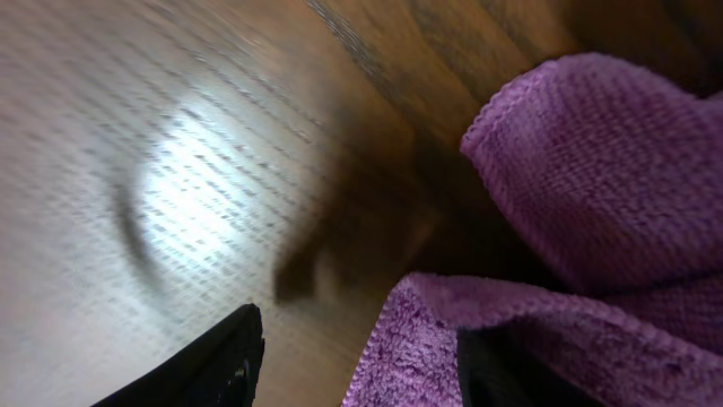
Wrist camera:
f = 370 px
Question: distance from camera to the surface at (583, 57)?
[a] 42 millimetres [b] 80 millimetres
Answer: b

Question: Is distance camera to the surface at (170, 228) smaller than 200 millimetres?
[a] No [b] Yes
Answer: b

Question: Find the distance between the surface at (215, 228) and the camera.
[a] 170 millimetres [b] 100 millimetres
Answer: b

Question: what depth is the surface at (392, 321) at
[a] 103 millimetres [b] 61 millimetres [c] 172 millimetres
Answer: a

